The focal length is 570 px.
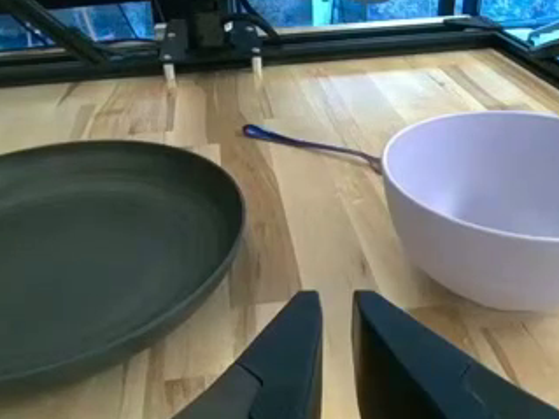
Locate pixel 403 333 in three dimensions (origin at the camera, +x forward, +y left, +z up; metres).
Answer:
(0.083, -0.018, -0.018)

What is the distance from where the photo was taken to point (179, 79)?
685mm

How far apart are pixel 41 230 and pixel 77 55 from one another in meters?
0.374

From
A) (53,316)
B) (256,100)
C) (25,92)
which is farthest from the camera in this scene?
(25,92)

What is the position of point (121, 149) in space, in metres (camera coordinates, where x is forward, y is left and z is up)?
(0.440, 0.121, 0.046)

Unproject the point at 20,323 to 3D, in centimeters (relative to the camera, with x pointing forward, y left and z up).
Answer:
(31.2, 14.3, -6.3)

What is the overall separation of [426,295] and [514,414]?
274 millimetres

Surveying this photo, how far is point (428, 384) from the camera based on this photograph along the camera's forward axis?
68 millimetres

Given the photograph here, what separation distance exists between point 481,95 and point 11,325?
0.495m

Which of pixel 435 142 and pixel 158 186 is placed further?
pixel 158 186

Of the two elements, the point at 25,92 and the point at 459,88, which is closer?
the point at 459,88

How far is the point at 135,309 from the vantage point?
0.317m

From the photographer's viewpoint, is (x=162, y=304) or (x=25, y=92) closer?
(x=162, y=304)

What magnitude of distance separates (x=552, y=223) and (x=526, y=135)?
0.188ft

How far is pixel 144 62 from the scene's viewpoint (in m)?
0.701

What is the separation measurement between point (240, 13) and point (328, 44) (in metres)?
0.118

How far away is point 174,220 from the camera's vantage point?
391 mm

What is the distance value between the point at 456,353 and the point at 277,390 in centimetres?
2.7

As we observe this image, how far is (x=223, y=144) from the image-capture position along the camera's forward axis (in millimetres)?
518

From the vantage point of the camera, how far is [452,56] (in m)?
0.723

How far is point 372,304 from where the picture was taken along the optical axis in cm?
9.7

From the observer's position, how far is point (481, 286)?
0.907 feet

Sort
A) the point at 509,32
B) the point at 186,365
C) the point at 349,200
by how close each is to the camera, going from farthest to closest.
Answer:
the point at 509,32, the point at 349,200, the point at 186,365
